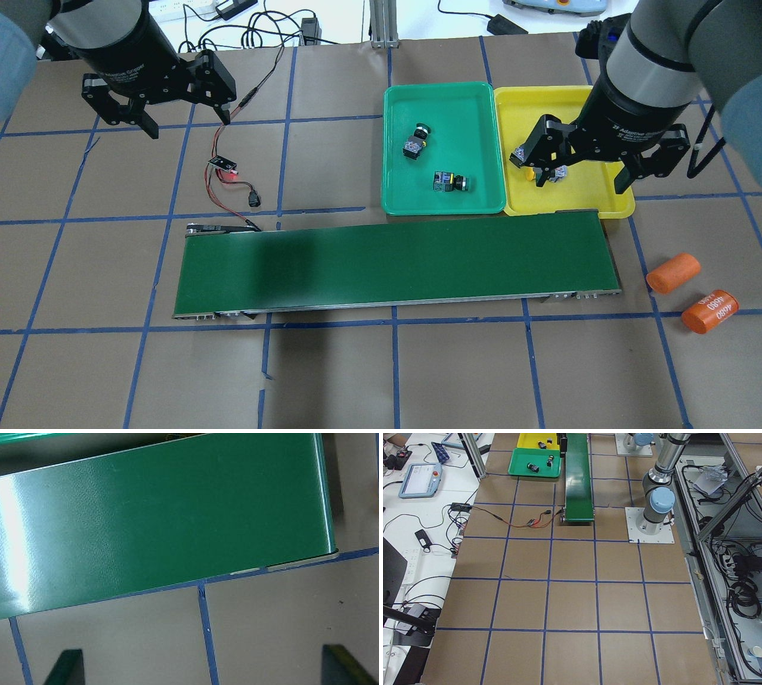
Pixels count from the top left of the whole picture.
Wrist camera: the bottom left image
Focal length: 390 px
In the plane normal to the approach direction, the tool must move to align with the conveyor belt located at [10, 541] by 7 inches to the left and 0 inches up.
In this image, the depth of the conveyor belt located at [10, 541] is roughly 16 inches.
